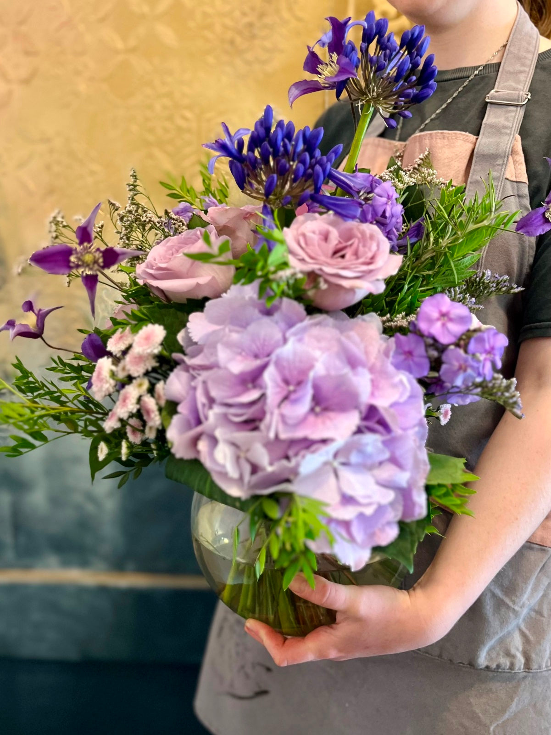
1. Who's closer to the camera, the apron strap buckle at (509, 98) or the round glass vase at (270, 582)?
The round glass vase.
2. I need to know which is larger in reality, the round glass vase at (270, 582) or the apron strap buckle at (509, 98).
The round glass vase.
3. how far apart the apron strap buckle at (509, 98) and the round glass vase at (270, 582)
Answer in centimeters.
52.6 cm.
